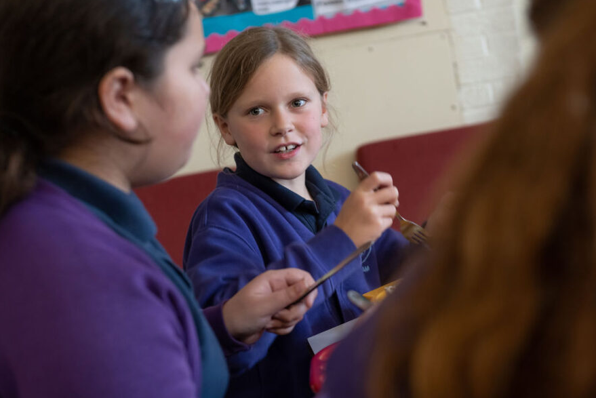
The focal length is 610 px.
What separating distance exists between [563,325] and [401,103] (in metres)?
1.90

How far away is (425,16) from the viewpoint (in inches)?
82.0

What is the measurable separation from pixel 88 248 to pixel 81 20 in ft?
0.66

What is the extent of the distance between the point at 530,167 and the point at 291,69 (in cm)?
85

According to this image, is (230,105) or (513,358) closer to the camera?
(513,358)

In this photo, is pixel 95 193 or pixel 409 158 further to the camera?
pixel 409 158

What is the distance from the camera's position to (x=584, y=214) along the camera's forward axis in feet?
0.85

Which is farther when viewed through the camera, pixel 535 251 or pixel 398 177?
pixel 398 177

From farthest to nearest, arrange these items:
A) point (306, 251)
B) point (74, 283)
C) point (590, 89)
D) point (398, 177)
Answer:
point (398, 177) → point (306, 251) → point (74, 283) → point (590, 89)

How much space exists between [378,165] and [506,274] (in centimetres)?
176

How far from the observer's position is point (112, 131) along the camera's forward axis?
1.91ft

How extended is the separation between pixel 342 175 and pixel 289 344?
127 cm

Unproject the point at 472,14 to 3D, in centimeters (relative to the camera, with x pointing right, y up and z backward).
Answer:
(60, 63, -209)

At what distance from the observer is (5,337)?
45 centimetres

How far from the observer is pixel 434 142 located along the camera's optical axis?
1990mm

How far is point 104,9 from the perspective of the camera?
0.54m

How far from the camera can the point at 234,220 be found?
952 millimetres

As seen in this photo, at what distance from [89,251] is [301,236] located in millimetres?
590

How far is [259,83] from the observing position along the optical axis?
106 cm

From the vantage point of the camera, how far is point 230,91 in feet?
3.54

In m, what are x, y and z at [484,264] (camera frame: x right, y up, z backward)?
(0.08, -0.03, -0.27)

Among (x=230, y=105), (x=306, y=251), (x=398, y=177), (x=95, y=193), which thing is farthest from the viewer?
(x=398, y=177)

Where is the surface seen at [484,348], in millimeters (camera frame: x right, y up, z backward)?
(84, -67, -275)
